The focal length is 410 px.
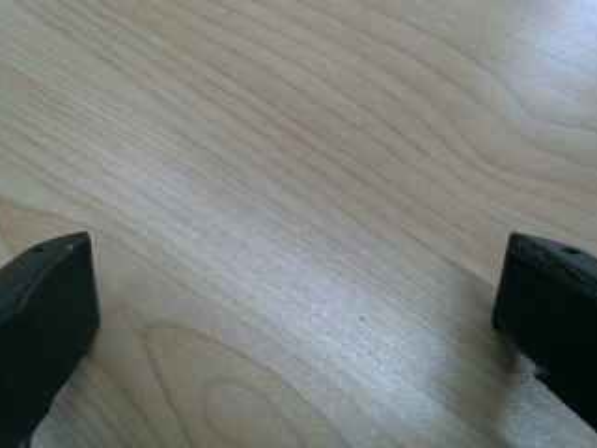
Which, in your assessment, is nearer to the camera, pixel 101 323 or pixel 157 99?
pixel 101 323

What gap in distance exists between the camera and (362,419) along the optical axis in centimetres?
8.9

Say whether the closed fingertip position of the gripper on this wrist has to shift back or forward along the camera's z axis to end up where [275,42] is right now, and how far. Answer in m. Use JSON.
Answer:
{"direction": "forward", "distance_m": 0.025}

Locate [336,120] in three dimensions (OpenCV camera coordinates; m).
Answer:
(0.011, -0.031, 0.125)

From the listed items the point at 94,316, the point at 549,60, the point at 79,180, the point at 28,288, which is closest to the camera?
the point at 28,288

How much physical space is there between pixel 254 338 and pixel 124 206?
0.165 ft

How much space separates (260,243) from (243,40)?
7.6cm

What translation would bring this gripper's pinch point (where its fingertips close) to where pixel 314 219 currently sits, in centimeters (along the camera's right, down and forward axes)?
(0.6, -0.8, -0.3)

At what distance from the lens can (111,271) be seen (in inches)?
3.86

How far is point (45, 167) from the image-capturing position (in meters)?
0.109

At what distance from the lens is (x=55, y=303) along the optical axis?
6.5cm

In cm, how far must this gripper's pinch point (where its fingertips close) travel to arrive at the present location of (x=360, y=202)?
2.3

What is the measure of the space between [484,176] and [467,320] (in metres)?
0.043

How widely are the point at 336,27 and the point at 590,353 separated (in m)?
0.121

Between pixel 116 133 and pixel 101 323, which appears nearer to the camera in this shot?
pixel 101 323

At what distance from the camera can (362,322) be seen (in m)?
0.098

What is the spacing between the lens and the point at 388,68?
0.447 ft

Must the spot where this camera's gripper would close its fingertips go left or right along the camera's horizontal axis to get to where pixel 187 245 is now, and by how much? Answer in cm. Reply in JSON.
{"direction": "left", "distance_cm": 2.6}

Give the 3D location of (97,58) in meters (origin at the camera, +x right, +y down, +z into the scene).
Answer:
(-0.067, -0.055, 0.129)

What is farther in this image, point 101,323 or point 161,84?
point 161,84

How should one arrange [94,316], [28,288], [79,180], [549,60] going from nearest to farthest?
1. [28,288]
2. [94,316]
3. [79,180]
4. [549,60]

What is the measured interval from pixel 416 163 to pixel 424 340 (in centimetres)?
5.0

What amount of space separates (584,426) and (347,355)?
2.02 inches

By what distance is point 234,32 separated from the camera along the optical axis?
0.139 m

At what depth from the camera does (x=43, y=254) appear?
0.067m

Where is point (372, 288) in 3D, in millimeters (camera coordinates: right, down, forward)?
(18, 16, 102)

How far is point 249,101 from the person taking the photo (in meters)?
0.126
